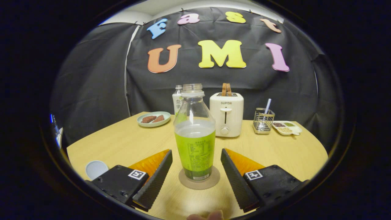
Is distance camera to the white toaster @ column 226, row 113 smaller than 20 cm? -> no
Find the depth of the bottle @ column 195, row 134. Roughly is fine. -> approximately 13 cm
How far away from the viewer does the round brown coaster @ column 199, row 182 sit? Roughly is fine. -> approximately 17 cm
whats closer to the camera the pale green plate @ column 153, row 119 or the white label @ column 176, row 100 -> the white label
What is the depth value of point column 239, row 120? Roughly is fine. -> approximately 35 cm
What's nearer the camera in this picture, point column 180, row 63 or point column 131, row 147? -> point column 131, row 147
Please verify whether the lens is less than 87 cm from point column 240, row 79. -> yes
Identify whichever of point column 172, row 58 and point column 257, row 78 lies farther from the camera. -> point column 172, row 58
